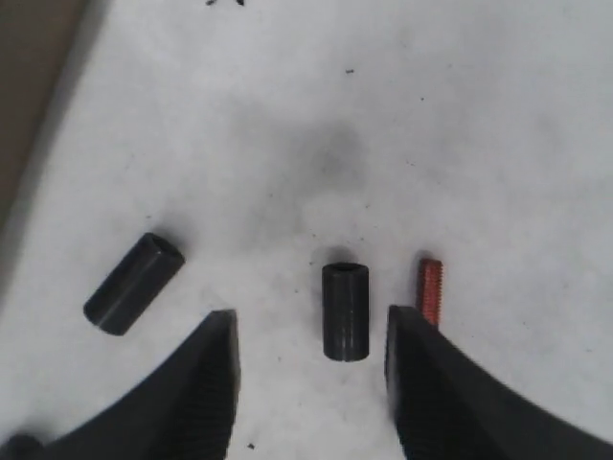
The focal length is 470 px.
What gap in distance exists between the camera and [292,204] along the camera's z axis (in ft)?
0.622

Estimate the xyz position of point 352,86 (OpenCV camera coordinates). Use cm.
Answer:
(1.8, -4.9, 18.9)

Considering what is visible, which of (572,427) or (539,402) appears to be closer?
(572,427)

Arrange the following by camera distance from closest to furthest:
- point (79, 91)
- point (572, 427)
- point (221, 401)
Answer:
point (572, 427) → point (221, 401) → point (79, 91)

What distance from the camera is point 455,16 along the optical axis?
0.192 m

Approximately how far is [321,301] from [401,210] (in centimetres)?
5.0

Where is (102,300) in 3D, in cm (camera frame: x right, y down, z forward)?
(-7.3, 3.2, 17.0)

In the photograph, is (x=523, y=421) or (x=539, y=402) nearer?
(x=523, y=421)

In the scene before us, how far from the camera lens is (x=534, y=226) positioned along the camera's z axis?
7.98 inches

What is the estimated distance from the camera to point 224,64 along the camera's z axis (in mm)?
182

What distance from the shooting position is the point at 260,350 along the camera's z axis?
19.3 centimetres

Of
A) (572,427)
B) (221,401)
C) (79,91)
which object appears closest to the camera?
(572,427)

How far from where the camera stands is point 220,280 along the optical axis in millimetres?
189

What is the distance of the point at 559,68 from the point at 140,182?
0.176 metres

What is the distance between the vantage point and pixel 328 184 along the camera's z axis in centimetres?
19.1

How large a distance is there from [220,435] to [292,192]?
10.7 cm

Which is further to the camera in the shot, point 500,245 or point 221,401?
point 500,245

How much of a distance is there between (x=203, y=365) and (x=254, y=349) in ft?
0.361

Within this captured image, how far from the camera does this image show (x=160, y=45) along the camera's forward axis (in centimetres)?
17.9

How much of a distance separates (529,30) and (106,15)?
0.165m

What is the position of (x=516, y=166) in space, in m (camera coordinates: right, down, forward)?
(0.088, -0.018, 0.200)

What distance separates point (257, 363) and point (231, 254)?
0.152ft

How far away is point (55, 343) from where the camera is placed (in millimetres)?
183
